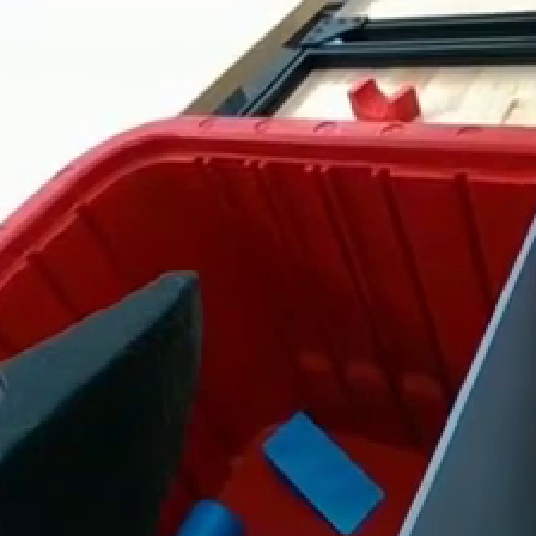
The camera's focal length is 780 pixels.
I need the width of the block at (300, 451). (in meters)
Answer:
0.030 meters.
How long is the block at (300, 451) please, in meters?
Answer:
0.065 meters.
